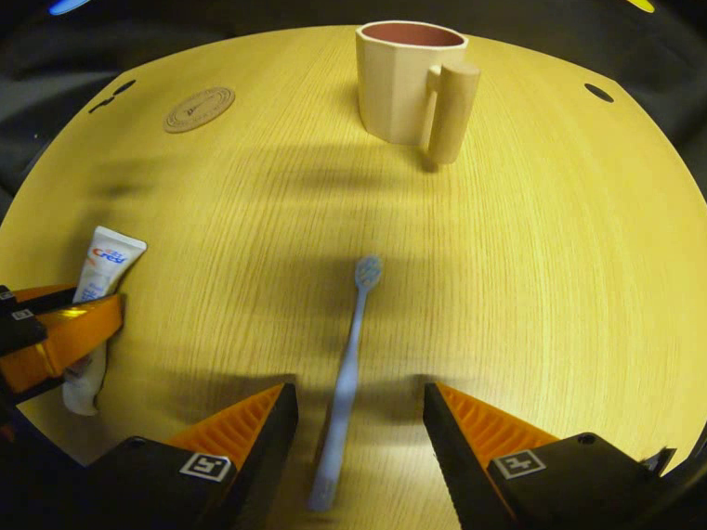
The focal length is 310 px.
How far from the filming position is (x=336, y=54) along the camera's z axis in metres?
0.28

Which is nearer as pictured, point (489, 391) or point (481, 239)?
point (489, 391)

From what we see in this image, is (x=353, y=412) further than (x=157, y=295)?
No

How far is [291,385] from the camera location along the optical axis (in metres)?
0.14

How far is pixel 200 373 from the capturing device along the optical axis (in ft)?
0.51

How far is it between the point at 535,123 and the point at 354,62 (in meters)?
0.21

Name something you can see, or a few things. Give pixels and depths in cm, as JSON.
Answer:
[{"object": "toothbrush", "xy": [345, 383], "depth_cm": 14.8}, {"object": "cup", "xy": [406, 83], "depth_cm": 15.5}]

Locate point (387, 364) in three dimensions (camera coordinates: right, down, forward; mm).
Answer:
(19, 61, 154)

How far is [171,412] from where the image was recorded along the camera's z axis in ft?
0.48

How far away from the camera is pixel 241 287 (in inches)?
6.94

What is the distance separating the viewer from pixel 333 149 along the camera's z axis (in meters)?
0.21

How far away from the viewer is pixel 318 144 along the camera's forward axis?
8.57 inches

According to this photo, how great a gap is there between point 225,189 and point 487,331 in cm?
21.2

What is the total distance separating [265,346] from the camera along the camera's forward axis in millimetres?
162

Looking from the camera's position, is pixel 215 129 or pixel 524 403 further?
pixel 215 129

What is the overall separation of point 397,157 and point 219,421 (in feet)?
0.71

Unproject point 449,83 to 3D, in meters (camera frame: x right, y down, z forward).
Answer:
(0.049, -0.106, 0.120)

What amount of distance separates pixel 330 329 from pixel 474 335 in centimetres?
8.2
